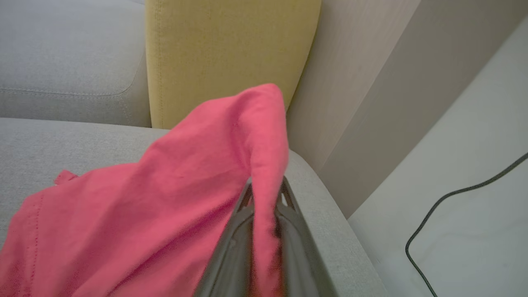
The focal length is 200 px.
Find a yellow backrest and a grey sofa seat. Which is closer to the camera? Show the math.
Yellow backrest: at (228, 45), depth ≈ 34.3 cm
Grey sofa seat: at (74, 65), depth ≈ 41.1 cm
Compare the depths: 34.3 < 41.1
Closer to the camera: yellow backrest
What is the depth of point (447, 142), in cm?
39.4
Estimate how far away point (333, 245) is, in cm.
24.1
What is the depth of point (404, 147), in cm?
43.2
